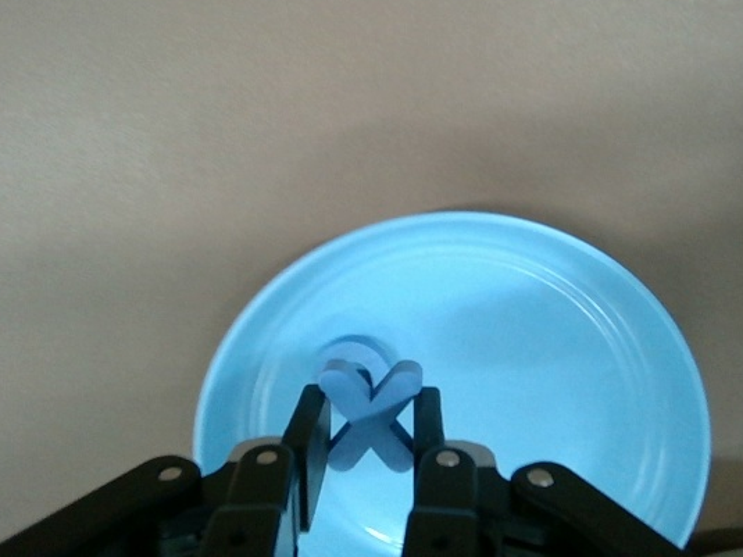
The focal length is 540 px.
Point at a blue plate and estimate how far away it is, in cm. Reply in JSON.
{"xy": [556, 361], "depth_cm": 22.0}
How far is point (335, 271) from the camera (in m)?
0.201
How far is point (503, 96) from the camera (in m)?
0.207
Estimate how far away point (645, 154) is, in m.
0.211
